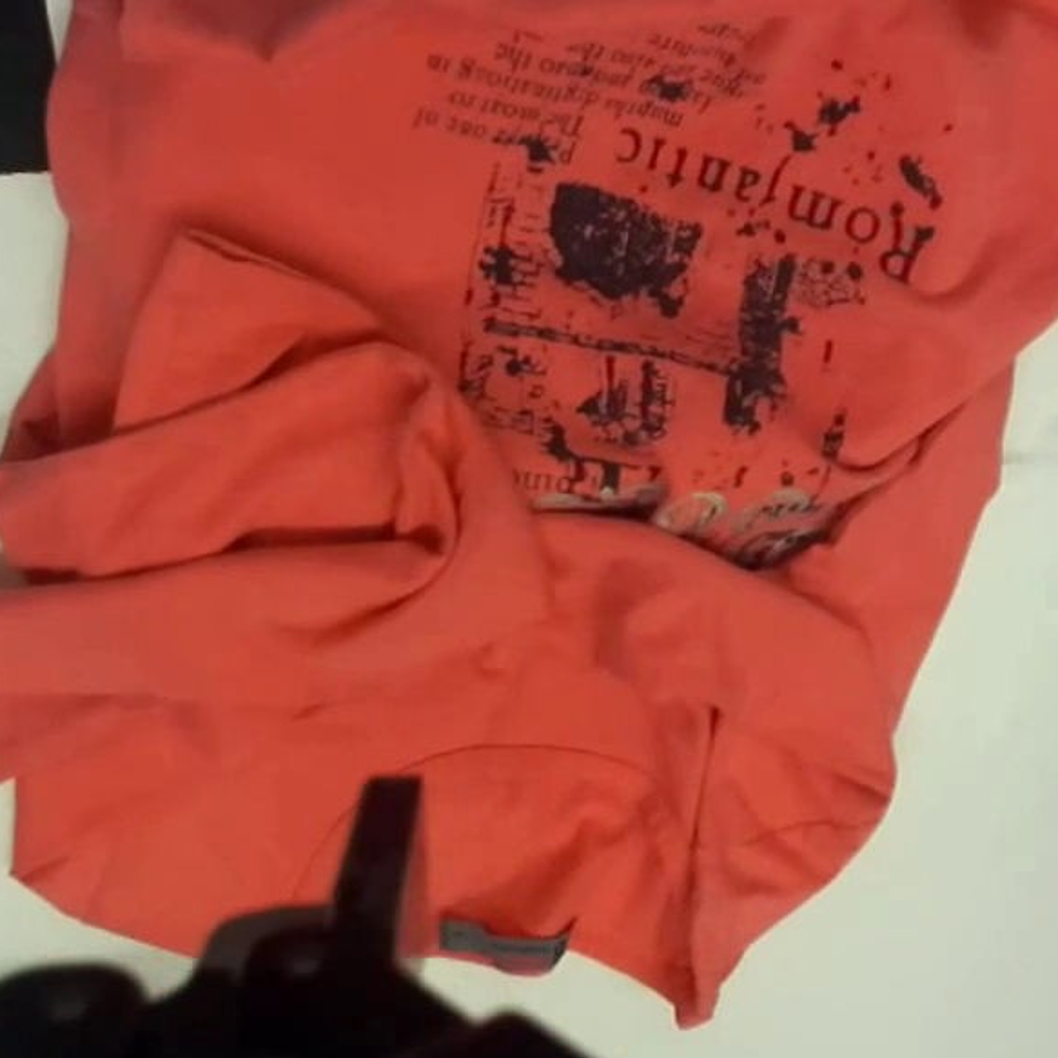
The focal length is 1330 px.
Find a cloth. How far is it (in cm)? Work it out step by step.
Location: (490, 483)
Opposite edges: (70, 232), (963, 560)
Apparent size = sqrt((963 - 70)**2 + (560 - 232)**2) = 951 px
True size ~ 31.4 cm
Depth = focal length * true size / apparent size = 1330 * 31.4 / 951 = 43.9 cm
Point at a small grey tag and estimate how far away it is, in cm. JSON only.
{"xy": [523, 955], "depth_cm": 51.1}
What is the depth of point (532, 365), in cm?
43.8
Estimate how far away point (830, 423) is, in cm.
43.2
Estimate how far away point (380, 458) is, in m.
0.420
